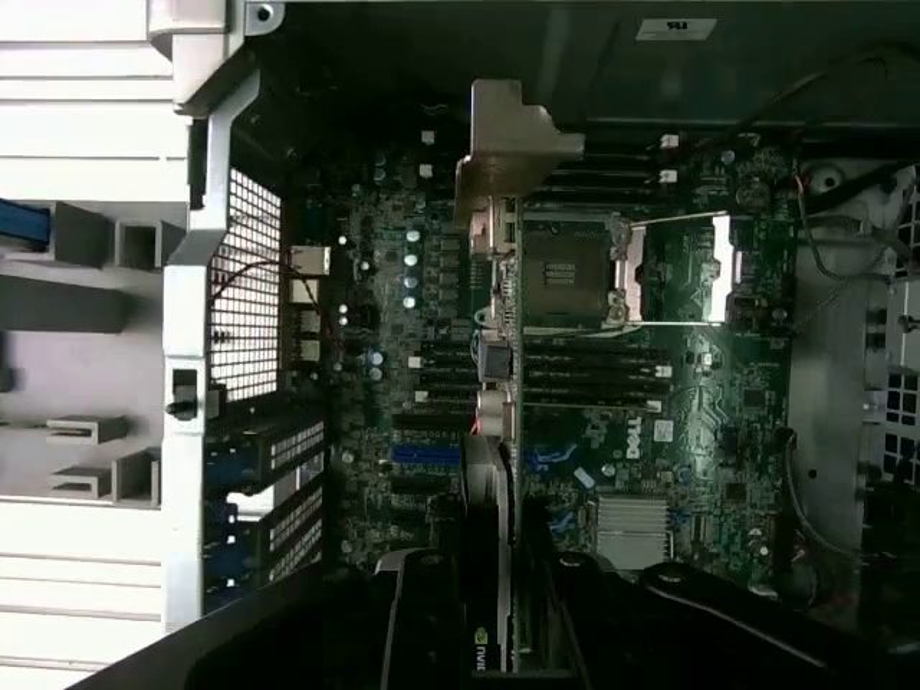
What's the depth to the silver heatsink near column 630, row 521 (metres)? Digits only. 0.346
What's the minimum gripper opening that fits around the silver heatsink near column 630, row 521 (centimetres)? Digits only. 4.3
